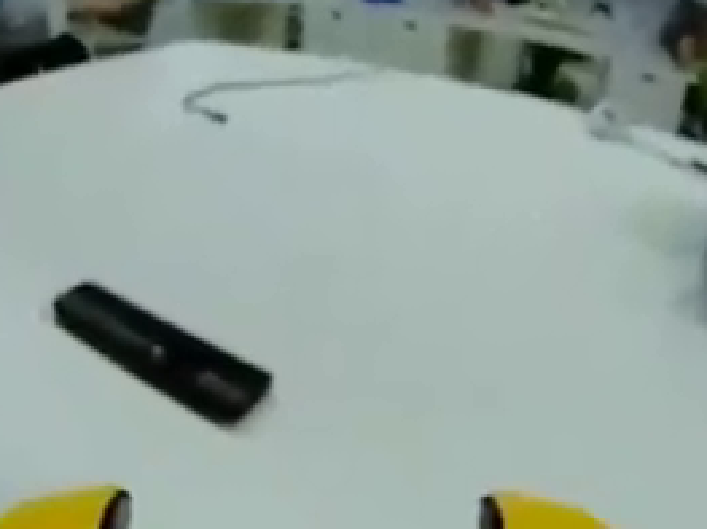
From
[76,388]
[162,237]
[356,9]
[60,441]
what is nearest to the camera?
[60,441]

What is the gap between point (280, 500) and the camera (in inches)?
9.50

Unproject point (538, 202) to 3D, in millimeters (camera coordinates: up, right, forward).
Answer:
(62, 197, 580)

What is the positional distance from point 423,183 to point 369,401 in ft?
1.07

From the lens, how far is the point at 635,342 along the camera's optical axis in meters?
0.38

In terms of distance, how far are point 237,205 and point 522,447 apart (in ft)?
1.06

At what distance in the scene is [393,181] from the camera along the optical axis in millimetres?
583

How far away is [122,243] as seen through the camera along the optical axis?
1.366ft

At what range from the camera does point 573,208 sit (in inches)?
22.85

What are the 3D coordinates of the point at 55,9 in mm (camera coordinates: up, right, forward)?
(1480, -1724, 2750)

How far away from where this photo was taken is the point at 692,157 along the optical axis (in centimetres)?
84.9

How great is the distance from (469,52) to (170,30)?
167.4 centimetres

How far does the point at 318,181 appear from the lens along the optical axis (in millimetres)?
563

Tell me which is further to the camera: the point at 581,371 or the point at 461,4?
the point at 461,4

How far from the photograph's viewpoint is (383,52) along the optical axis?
2.65 meters

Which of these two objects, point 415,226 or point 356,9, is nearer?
point 415,226

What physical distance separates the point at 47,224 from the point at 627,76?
254.1 centimetres

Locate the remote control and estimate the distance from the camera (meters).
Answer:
(162,350), 0.296 meters
